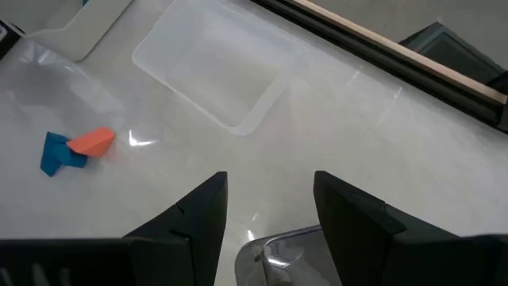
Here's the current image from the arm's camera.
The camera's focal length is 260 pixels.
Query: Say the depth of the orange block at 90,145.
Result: 357 millimeters
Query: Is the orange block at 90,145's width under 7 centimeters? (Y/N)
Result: Y
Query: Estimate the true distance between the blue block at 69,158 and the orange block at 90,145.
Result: 38 millimeters
